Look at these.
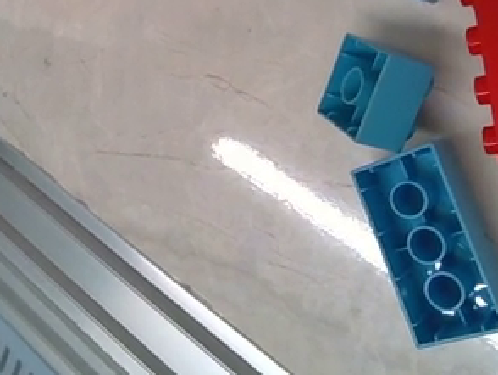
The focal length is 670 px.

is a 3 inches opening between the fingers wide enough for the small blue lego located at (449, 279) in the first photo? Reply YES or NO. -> YES
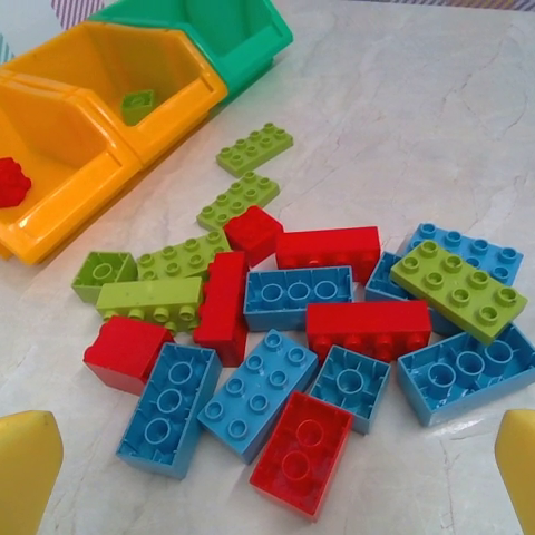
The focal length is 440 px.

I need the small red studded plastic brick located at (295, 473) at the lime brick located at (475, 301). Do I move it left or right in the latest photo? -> right
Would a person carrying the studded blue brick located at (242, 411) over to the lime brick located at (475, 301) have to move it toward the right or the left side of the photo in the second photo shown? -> right
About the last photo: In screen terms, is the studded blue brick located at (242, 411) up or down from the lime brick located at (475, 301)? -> down
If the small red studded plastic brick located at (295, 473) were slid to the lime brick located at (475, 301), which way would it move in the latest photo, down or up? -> up
